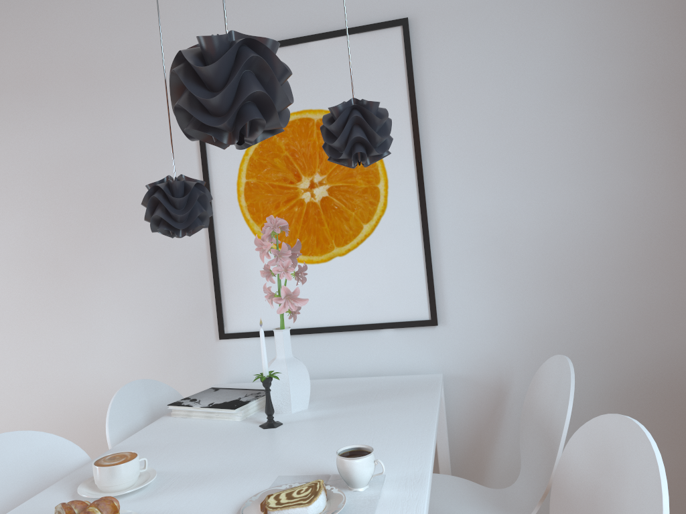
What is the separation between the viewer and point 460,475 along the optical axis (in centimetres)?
204

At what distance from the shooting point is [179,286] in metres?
2.25

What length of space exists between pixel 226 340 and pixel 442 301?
31.7 inches

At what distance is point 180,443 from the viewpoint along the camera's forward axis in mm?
1530

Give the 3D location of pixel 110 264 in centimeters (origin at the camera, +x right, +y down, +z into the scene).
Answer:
(-84, 6, 231)

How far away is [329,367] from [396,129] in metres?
0.87

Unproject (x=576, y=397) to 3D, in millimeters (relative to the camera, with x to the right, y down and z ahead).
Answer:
(823, 481, 1945)

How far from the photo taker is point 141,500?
1.19 meters

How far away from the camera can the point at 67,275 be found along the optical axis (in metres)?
2.35

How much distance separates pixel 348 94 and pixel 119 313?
1.21 metres

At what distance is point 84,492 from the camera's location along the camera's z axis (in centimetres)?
122

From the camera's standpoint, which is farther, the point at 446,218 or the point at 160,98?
the point at 160,98

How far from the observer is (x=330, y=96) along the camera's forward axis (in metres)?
2.08

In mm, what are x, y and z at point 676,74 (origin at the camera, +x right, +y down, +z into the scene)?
(1094, -548, 1851)

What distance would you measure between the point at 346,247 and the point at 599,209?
0.84 metres

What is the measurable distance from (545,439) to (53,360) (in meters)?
1.85

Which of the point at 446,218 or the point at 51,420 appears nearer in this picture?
the point at 446,218

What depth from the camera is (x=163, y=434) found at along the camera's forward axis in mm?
1623

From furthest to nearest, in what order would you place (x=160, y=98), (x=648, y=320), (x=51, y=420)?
(x=51, y=420) → (x=160, y=98) → (x=648, y=320)

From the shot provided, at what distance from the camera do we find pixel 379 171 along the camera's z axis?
6.74 ft

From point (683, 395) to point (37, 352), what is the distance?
2.35 m

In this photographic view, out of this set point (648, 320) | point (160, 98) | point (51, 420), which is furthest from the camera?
point (51, 420)

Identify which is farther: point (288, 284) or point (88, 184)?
point (88, 184)
